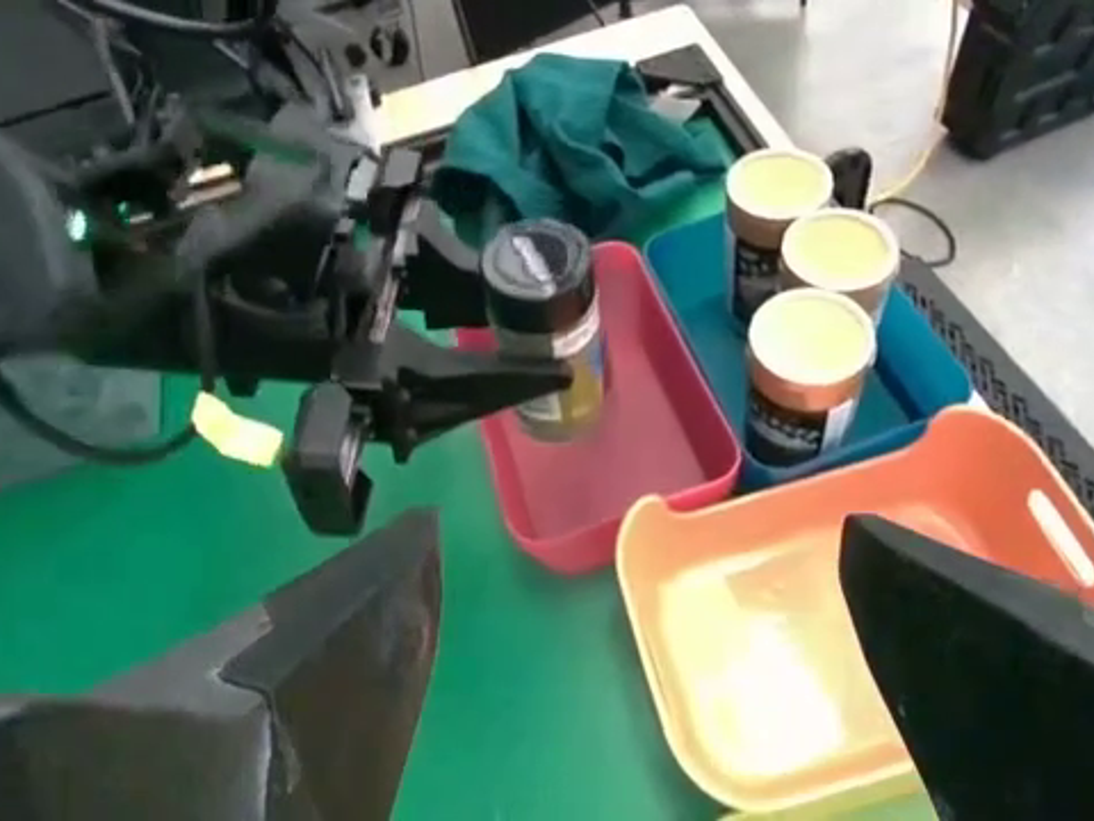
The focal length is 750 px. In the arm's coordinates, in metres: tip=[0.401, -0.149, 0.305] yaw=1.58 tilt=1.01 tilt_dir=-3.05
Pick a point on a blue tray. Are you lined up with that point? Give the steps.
Blue tray: pixel (933, 363)
Going straight down, the gripper lands: below the image
Error right in the image ≈ 0.157 m
Error up in the image ≈ 0.220 m
Image right, in the arm's axes = (cos(yaw), sin(yaw)) = (cos(1.58), sin(1.58)) = (-0.009, 1.000)
Image up, in the arm's axes = (-sin(yaw), cos(yaw)) = (-1.000, -0.009)
Move = error right × image right + error up × image up = 0.157 × (-0.009, 1.000) + 0.220 × (-1.000, -0.009) = (-0.221, 0.155) m
Goal = tip + move = (0.401, -0.149) + (-0.221, 0.155) = (0.180, 0.006) m
Distance to move = √((-0.221)² + 0.155²) = 0.270 m
Lined up (within 0.02 m)? 0.270 ≥ 0.02, so no
